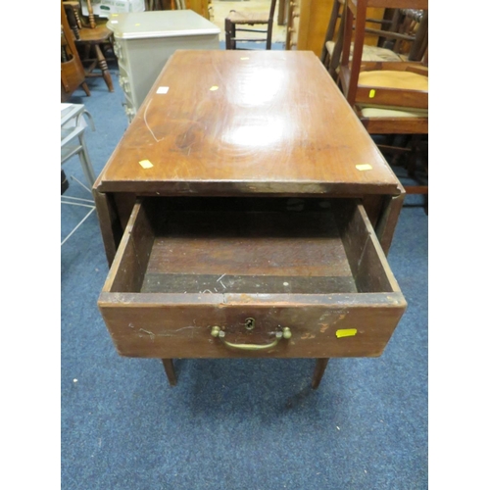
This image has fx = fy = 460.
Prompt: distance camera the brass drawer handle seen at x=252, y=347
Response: 612 mm

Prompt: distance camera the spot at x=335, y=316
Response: 592 mm

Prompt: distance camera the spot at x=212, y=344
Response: 629 mm

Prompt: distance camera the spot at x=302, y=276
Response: 835 mm

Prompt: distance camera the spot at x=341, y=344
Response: 628 mm

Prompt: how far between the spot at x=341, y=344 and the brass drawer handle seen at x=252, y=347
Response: 124 mm

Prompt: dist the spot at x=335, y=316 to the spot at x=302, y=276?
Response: 246 mm

